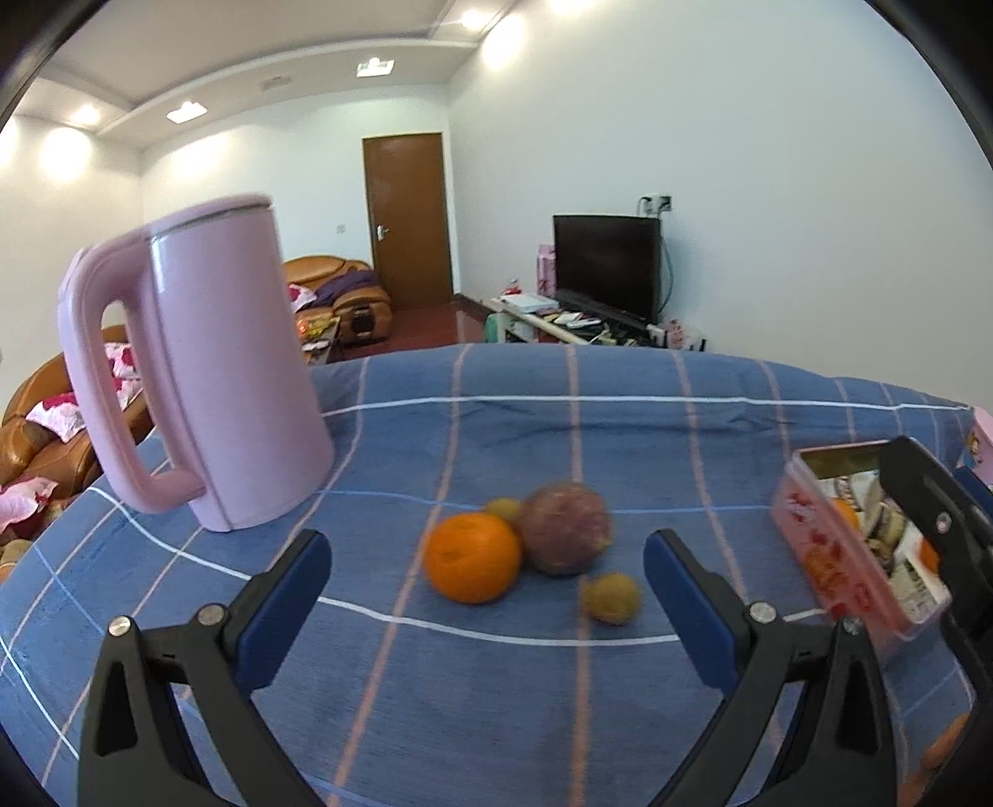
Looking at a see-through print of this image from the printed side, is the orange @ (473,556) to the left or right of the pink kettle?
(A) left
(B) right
(B) right
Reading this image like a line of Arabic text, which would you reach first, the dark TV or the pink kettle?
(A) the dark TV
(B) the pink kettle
(A) the dark TV
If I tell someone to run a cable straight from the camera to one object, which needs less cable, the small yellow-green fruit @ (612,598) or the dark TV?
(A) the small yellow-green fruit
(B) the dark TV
(A) the small yellow-green fruit
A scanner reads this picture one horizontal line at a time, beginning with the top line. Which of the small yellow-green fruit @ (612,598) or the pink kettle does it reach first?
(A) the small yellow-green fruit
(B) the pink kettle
(B) the pink kettle
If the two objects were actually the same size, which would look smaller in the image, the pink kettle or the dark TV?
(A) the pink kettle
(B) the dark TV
(B) the dark TV
